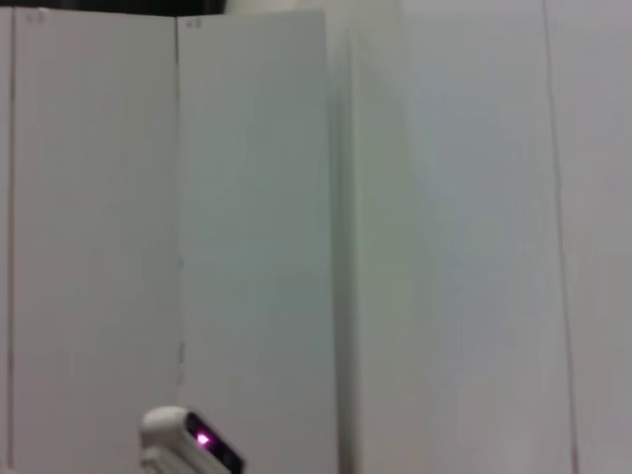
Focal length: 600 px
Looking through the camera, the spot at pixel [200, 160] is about 1.25 m away.
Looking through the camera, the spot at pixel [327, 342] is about 1.27 m away.
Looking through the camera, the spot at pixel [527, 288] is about 0.65 m away.
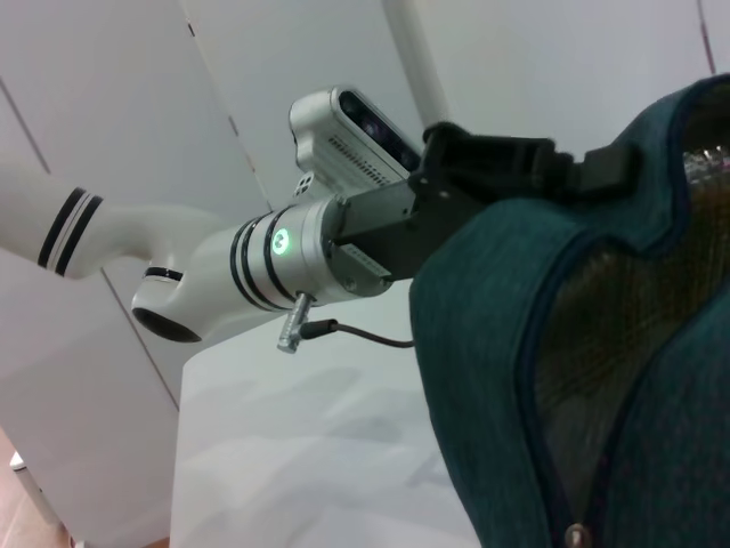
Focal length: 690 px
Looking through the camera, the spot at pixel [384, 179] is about 0.39 m away.
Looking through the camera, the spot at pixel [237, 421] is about 0.53 m away.
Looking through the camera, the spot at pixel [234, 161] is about 1.39 m away.
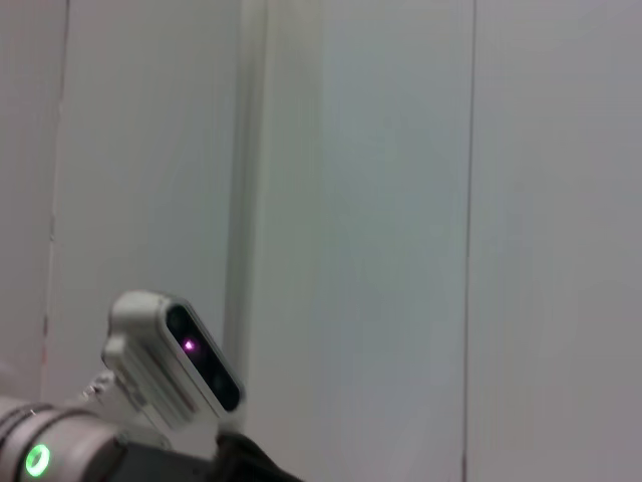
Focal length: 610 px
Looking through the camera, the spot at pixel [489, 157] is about 0.53 m away.
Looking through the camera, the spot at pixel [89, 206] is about 1.20 m away.
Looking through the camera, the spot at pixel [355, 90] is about 0.76 m away.
